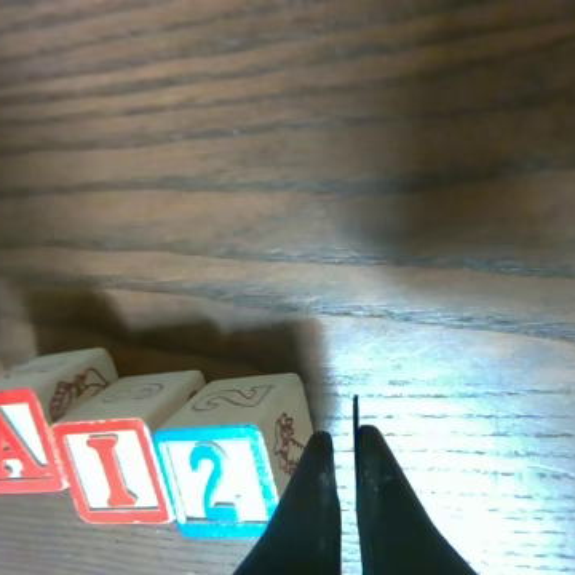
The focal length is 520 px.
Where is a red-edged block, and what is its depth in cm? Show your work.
Position in the image: (103, 433)
Opposite edges: (128, 379), (128, 523)
Apparent size = 523 − 379 = 144 px
True size ≈ 3.8 cm
Depth = focal length × true size / apparent size = 520 × 3.8 / 144 = 13.7 cm
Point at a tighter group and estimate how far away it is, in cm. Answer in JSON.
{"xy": [170, 448], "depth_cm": 12.4}
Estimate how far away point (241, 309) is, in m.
0.144
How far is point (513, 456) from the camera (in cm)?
13.4
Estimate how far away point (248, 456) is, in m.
0.119
